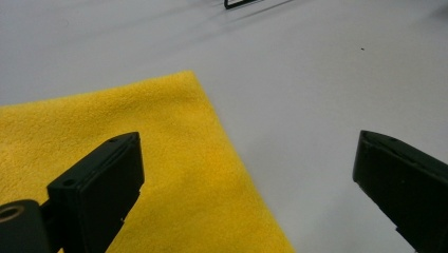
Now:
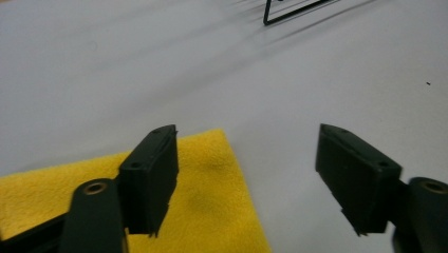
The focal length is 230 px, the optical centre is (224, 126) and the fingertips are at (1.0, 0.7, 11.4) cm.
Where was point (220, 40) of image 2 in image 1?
[186, 19]
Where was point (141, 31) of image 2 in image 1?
[110, 12]
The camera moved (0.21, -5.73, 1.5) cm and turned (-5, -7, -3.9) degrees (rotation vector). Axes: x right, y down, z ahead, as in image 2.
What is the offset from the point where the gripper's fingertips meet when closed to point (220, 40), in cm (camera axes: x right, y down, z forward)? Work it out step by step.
Same point in image 1: (186, 19)
Lens distortion: small
Corrected for the turn = (186, 19) rotated by (5, 7, 3.9) degrees = (222, -7)
Disparity in y = -7 - 40 = -47 px
Pixels from centre = -7 - 126 = -133 px
Depth = (focal length × move down - pixels from centre × move ahead) / disparity = (230 × (-5.73) - (-133) × 1.5) / (-47) = (-1317.9 - (-199.5)) / (-47) = -1118.4 / (-47) = 23.8 cm
Right of the camera = (x - centre x) × depth / focal length = (220 - 224) × 23.8 / 230 = -0.4 cm
Down from the camera = (y - centre y) × depth / focal length = (40 - 126) × 23.8 / 230 = -8.9 cm
Offset = (right, down, depth) - fingertips = (-0.4, -8.9, 23.8) - (1.0, 0.7, 11.4) = (-1.4, -9.6, 12.4) cm
Would closing now pinch that exact spot? no
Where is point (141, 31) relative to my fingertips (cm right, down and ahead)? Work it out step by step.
Same point in image 1: (110, 12)
Lens distortion: small
Corrected for the turn = (110, 12) rotated by (5, 7, 3.9) degrees = (147, -14)
Disparity in y = -14 - 31 = -45 px
Pixels from centre = -14 - 126 = -140 px
Depth = (focal length × move down - pixels from centre × move ahead) / disparity = (230 × (-5.73) - (-140) × 1.5) / (-45) = (-1317.9 - (-210)) / (-45) = -1107.9 / (-45) = 24.6 cm
Right of the camera ≈ -9.0 cm
Down from the camera ≈ -10.4 cm
Offset = (right, down, depth) - fingertips = (-9.0, -10.4, 24.6) - (1.0, 0.7, 11.4) = (-10.0, -11.1, 13.2) cm
Would closing now pinch that exact spot? no
